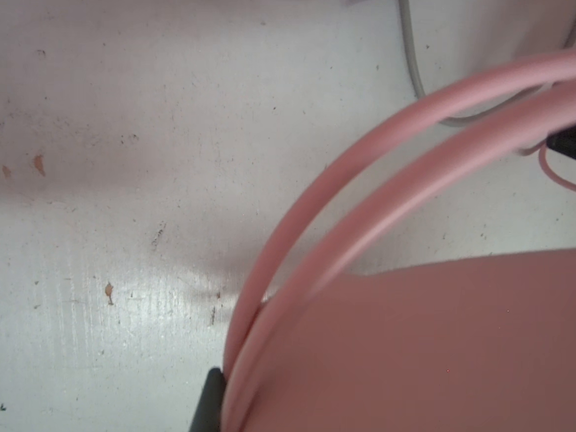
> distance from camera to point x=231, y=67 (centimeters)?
Approximately 15.2 centimeters.
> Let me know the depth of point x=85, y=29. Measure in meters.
0.119 meters from the camera.
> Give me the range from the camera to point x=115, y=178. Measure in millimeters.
Close to 139 millimeters.
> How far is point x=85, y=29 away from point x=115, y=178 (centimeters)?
Roughly 5.8 centimeters in a straight line.
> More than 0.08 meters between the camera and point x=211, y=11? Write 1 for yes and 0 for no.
1
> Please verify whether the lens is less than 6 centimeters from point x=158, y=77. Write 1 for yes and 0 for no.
0
